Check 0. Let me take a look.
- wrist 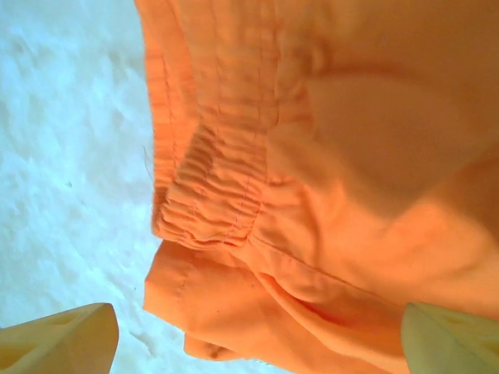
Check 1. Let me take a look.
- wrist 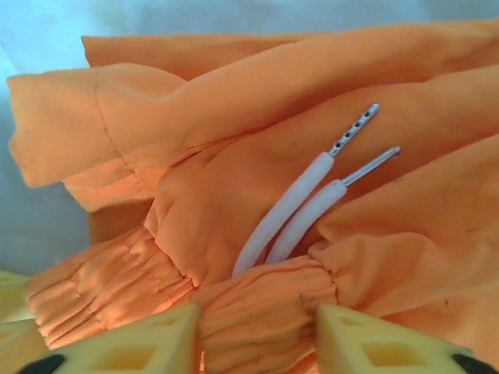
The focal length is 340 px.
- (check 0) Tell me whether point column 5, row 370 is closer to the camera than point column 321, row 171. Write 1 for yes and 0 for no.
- 1
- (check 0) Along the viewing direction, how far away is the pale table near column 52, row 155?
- That's 258 mm.
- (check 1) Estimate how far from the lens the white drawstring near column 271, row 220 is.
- Around 98 mm.
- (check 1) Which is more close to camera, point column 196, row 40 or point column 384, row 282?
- Going with point column 384, row 282.
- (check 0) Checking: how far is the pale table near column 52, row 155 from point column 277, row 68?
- About 206 mm.
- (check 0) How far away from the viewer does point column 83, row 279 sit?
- Somewhere near 264 mm.
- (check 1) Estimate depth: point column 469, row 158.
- The camera is 92 mm from point column 469, row 158.
